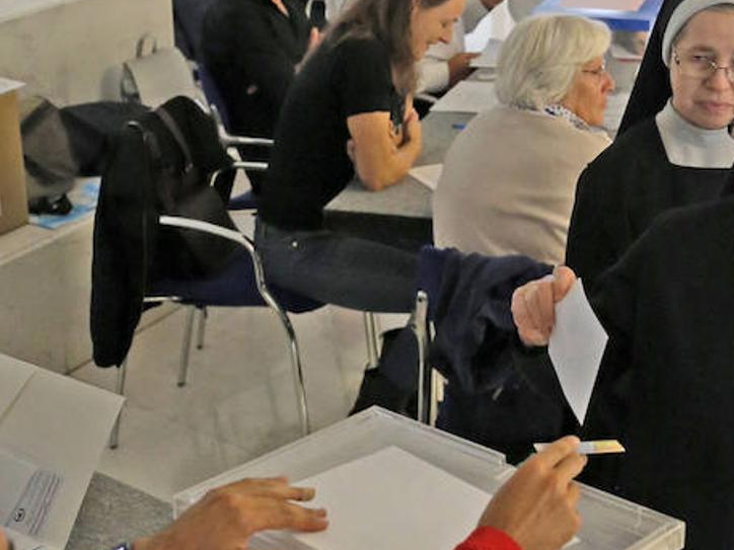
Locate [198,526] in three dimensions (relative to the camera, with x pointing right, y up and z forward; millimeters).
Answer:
(-177, -264, 1620)

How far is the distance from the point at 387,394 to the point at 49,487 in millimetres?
1538

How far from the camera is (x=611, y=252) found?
2676 millimetres

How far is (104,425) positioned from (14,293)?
7.41ft

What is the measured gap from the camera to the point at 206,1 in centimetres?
656

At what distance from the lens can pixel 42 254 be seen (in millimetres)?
4537

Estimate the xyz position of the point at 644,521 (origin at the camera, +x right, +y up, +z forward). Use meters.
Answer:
(0.30, -0.27, 1.67)

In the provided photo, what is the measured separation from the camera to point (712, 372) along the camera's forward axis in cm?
202

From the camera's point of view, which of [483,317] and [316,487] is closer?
[316,487]

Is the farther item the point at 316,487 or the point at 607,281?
the point at 607,281

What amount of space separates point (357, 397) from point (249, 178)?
1.01m

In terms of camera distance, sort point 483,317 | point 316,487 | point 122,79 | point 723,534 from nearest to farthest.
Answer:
1. point 316,487
2. point 723,534
3. point 483,317
4. point 122,79

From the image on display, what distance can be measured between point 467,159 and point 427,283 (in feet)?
1.77

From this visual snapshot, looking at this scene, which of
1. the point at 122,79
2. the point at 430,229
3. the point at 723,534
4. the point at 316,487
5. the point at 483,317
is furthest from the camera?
the point at 122,79

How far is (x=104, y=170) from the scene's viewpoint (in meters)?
3.97

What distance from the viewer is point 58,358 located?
4704 mm

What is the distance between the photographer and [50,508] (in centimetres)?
223

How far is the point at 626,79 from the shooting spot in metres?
4.82

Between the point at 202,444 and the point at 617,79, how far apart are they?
1755 millimetres

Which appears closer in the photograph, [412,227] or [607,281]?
[607,281]

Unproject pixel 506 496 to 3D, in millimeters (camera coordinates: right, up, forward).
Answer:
(142, -226, 1563)

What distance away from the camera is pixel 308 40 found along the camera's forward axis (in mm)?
5420

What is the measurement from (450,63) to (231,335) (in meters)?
1.26
